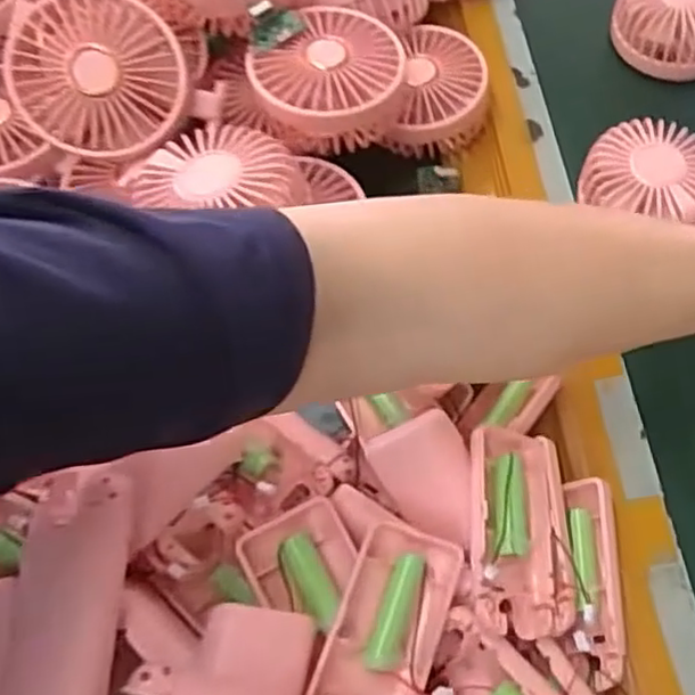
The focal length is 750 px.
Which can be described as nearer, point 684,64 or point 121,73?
point 121,73

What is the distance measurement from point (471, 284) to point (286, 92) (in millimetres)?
215

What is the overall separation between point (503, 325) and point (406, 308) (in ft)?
0.140

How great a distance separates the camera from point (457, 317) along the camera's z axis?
28.9 centimetres

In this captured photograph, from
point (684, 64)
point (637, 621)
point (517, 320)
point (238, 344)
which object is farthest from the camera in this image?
point (684, 64)

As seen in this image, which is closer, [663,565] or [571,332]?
[571,332]

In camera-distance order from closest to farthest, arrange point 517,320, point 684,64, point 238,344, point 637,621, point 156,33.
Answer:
point 238,344
point 517,320
point 637,621
point 156,33
point 684,64

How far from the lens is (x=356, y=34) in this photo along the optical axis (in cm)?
45.7

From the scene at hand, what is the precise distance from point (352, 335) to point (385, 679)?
0.520 feet

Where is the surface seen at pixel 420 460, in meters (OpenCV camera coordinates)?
(0.038, 0.054, 0.366)

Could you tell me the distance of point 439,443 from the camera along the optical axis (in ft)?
1.197

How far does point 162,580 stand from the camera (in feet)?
1.263

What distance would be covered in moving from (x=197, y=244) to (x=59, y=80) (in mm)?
236

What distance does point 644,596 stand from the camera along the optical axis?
35.4 cm

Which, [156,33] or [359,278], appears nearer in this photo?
[359,278]

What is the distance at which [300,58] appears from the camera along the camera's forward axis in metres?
0.441

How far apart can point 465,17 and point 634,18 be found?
5.07 inches

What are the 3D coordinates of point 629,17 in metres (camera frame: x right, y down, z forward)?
(0.198, -0.233, 0.491)

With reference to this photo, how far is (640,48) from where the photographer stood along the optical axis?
0.496 metres

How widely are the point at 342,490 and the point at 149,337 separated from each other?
15.9cm

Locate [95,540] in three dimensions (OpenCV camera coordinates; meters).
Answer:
(-0.098, 0.080, 0.350)

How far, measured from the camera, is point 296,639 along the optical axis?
0.328 meters

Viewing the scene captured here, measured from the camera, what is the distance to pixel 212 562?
0.386 meters
